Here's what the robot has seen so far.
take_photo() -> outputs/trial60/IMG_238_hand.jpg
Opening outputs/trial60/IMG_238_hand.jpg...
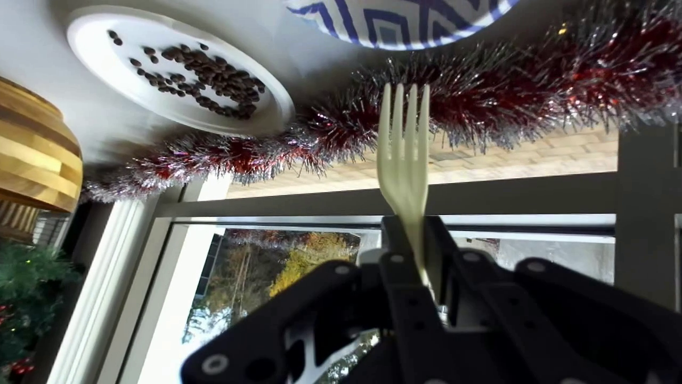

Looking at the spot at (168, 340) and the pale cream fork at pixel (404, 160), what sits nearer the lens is the pale cream fork at pixel (404, 160).
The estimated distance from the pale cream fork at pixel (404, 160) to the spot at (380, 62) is 0.18 m.
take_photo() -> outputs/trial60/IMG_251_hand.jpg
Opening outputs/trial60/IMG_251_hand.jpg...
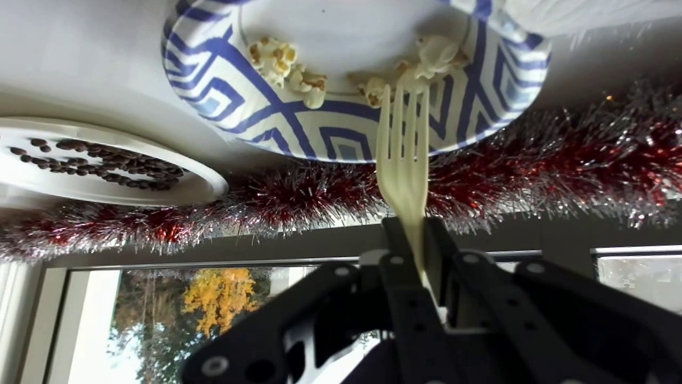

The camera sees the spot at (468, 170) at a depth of 0.26 m.
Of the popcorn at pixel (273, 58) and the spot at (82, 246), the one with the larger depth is the spot at (82, 246).
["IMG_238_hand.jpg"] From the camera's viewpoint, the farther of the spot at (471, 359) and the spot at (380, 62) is the spot at (380, 62).
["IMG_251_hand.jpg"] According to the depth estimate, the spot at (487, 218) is 0.28 m from the camera.
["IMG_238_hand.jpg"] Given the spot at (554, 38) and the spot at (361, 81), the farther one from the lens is the spot at (361, 81).
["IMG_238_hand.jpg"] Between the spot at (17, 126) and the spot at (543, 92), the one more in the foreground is the spot at (543, 92).
